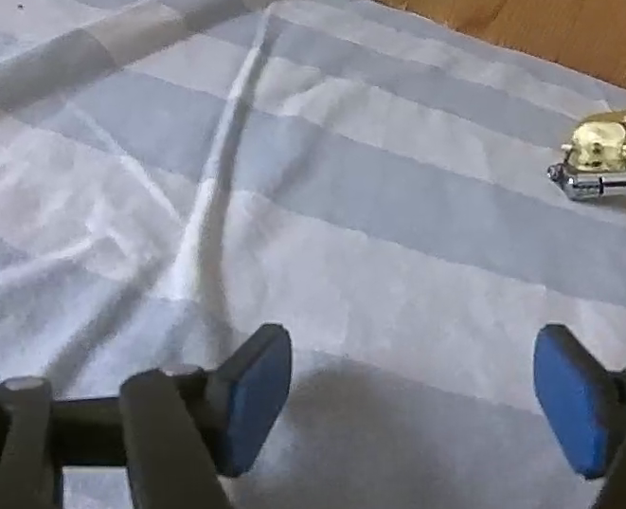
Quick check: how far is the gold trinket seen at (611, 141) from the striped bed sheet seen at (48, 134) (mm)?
238 mm
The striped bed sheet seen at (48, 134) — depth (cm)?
22.9 cm
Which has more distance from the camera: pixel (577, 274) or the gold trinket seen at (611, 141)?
the gold trinket seen at (611, 141)
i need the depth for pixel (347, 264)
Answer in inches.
8.6 in
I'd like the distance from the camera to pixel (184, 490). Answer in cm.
7.5 cm
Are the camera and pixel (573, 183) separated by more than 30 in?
no
